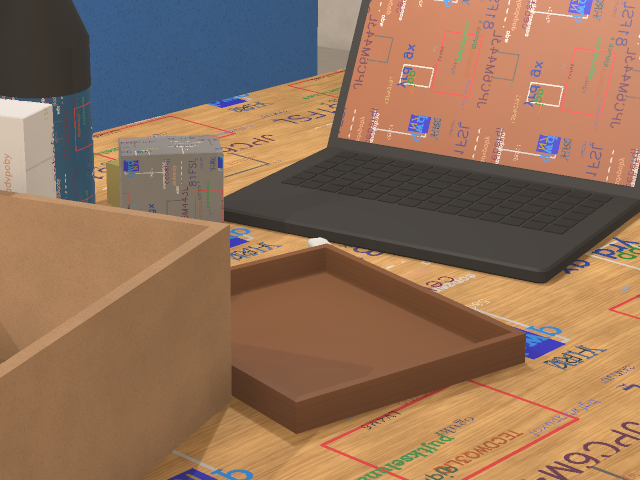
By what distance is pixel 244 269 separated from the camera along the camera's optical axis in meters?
1.323

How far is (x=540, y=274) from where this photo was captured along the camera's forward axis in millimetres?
1351

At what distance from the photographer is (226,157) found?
166.3 cm

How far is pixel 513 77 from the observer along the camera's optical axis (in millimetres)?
1585

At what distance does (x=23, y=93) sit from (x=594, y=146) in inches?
20.52

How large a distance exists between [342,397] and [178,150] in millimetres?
352

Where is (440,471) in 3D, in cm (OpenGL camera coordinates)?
(7.1, -13.7, -105.7)

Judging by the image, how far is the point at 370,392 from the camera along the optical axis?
1132mm

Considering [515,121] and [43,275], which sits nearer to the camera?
[43,275]

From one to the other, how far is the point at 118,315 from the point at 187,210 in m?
0.425

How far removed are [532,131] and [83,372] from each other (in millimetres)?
702

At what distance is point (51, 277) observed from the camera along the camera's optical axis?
1.167 meters

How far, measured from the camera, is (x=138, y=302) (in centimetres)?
101.2

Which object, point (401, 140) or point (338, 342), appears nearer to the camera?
point (338, 342)

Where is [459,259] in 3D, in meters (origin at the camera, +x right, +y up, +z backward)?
(0.108, -0.015, -1.382)

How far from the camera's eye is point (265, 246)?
56.31 inches

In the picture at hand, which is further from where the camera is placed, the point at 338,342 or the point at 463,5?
the point at 463,5
